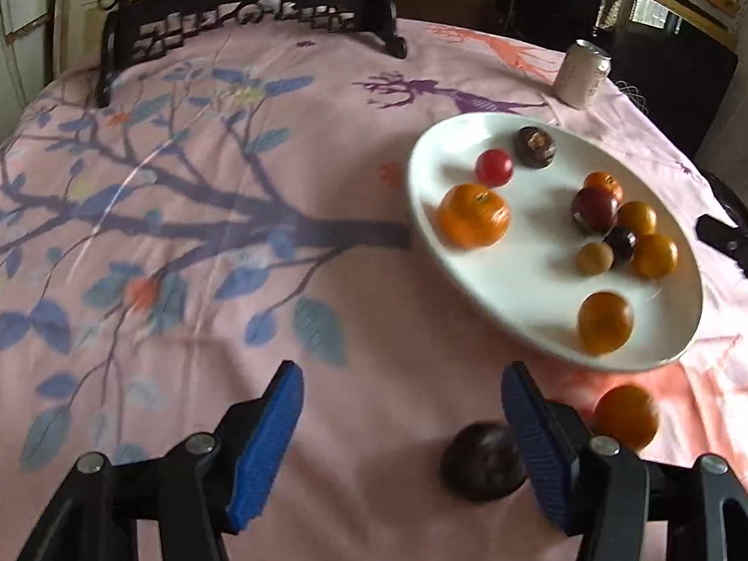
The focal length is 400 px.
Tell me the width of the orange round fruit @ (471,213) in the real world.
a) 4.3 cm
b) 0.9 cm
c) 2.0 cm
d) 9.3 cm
a
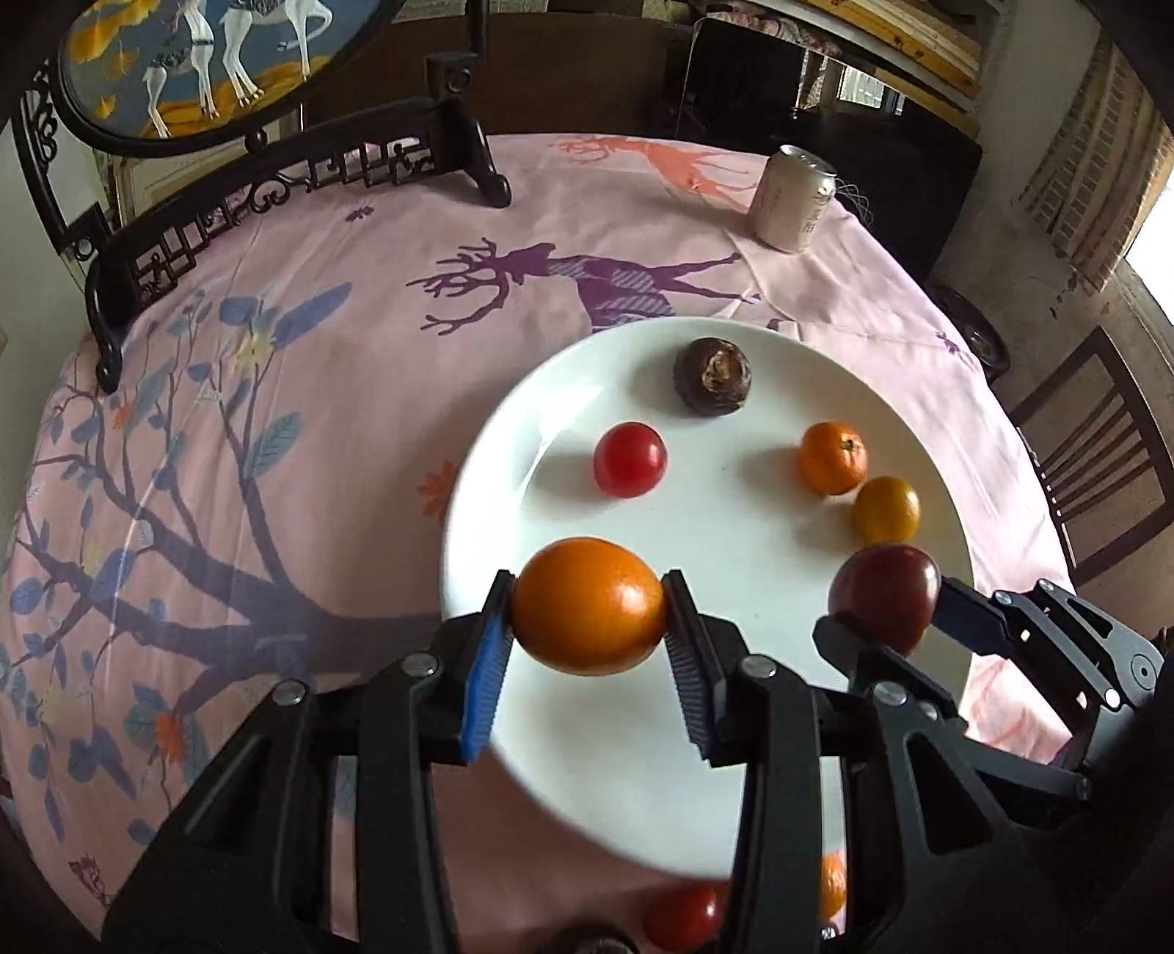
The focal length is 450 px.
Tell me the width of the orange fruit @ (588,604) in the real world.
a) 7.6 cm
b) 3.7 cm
b
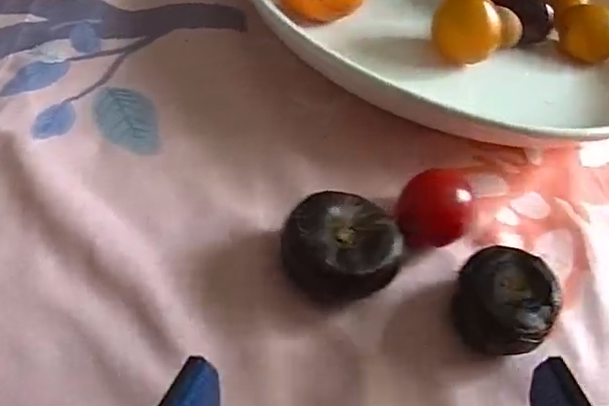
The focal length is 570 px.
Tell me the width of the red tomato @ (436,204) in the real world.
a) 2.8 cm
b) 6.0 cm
a
